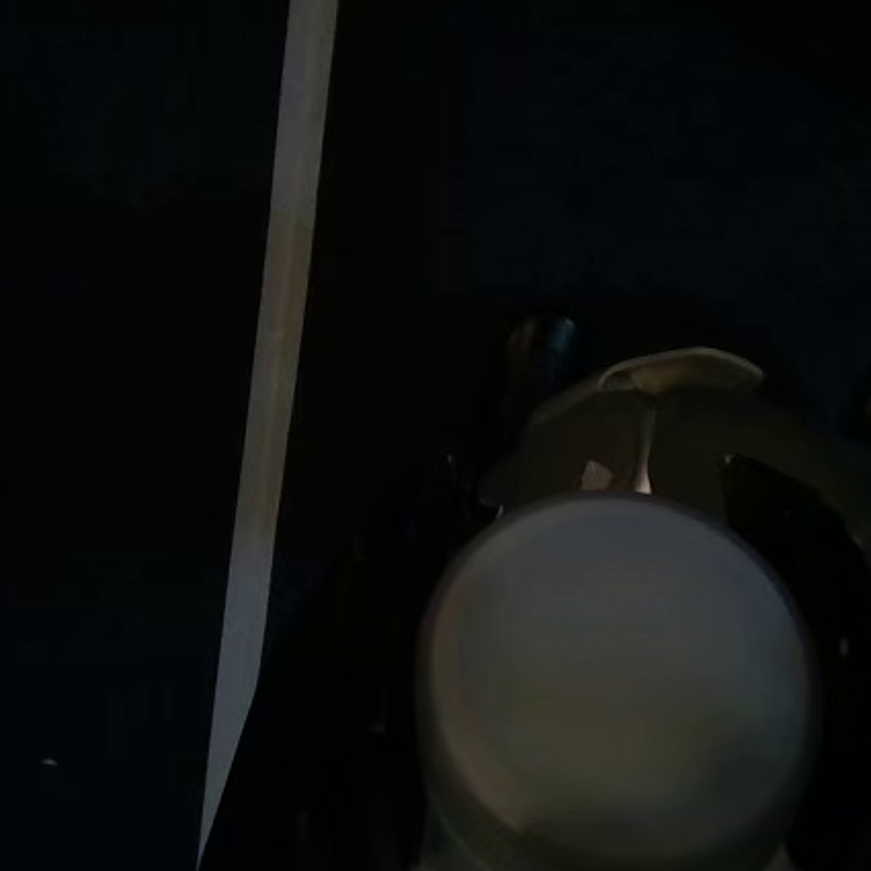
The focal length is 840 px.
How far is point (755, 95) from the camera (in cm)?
57.5
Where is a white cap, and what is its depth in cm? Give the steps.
Location: (615, 677)
Opposite edges: (417, 686), (820, 686)
Size in the image = 820 − 417 = 403 px
Actual size ≈ 3.6 cm
Depth = focal length × actual size ÷ size in the image = 840 × 3.6 ÷ 403 = 7.5 cm
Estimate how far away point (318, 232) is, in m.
0.570
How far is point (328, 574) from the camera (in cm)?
8.5
